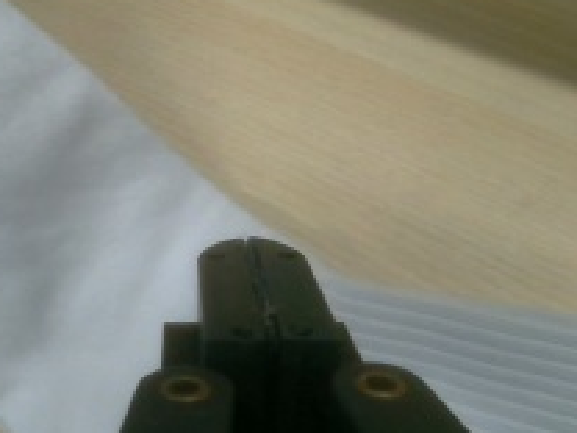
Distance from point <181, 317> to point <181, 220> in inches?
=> 1.0
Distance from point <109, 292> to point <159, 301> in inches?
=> 0.6
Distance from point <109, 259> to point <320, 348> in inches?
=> 4.1
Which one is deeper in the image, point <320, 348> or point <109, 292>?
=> point <109, 292>
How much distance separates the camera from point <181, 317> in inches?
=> 6.0
